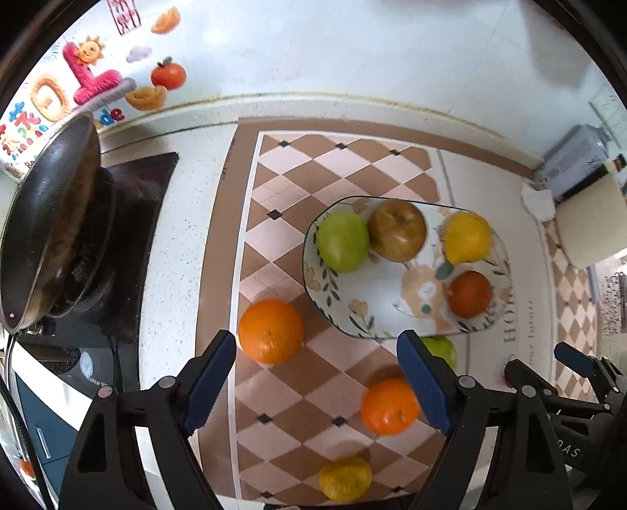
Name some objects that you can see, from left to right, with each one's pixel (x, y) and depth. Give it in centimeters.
- orange fruit: [270, 331], 20.7 cm
- checkered counter mat: [299, 415], 23.1 cm
- green fruit: [343, 239], 22.1 cm
- oval floral plate: [383, 299], 26.1 cm
- orange fruit: [390, 406], 19.5 cm
- green fruit: [442, 347], 21.1 cm
- yellow fruit: [468, 238], 22.7 cm
- orange fruit: [470, 294], 21.4 cm

